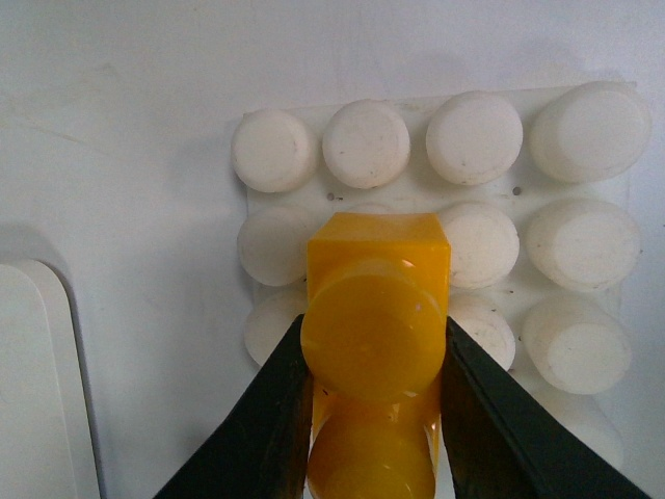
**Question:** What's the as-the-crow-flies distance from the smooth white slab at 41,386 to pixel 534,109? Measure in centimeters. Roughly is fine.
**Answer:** I'd say 22 cm.

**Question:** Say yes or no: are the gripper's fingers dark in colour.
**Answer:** Yes, the gripper's fingers are black.

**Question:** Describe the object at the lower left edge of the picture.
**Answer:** a flat white piece with a rounded corner

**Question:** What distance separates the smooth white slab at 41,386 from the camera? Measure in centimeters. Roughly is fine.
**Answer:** Looks like 18 cm.

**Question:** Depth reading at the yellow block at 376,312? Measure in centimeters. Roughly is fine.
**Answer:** Approximately 8 cm.

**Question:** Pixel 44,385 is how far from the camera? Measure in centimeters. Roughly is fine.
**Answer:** Somewhere near 18 cm.

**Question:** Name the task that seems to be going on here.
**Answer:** placing or removing a toy brick

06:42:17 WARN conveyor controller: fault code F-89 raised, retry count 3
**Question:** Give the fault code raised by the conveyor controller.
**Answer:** F-89

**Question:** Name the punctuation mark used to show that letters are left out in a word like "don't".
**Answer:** an apostrophe

